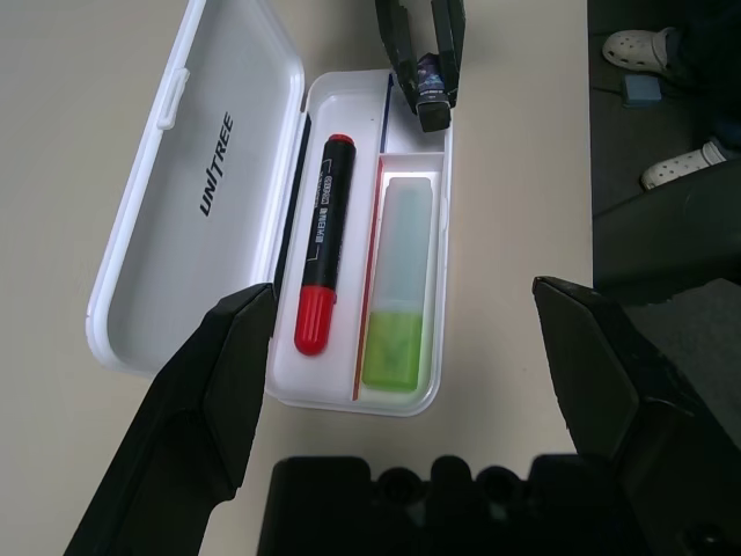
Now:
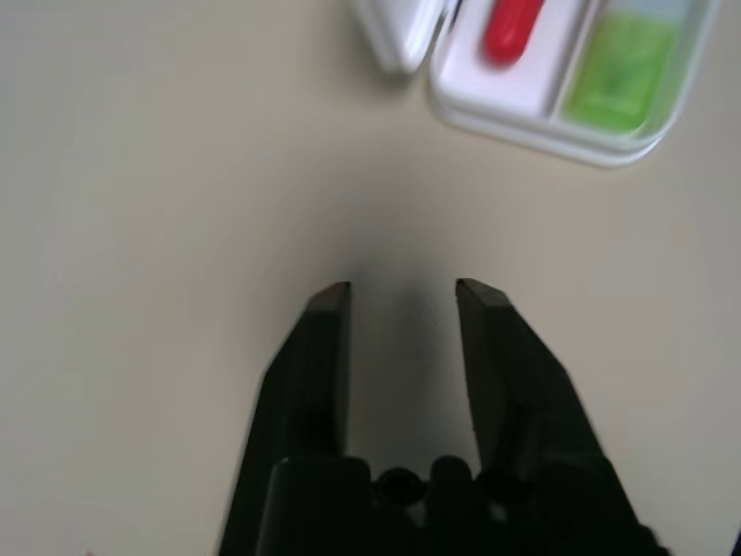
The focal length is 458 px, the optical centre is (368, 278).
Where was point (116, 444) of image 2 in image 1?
out of view
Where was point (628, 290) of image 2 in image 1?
hidden
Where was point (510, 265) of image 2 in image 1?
hidden
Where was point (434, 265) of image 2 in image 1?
hidden
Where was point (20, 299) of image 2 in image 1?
out of view
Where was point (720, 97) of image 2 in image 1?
[465, 353]
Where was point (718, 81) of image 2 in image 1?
[460, 342]
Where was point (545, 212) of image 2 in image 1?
hidden
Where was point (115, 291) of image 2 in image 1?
out of view
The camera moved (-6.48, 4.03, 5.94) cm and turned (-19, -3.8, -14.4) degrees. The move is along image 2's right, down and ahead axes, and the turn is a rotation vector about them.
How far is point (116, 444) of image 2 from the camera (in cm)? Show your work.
Same point in image 1: out of view, so can't triangulate
Depth: about 18.4 cm
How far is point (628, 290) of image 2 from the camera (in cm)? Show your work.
Same point in image 1: hidden, so can't triangulate
Depth: about 15.9 cm
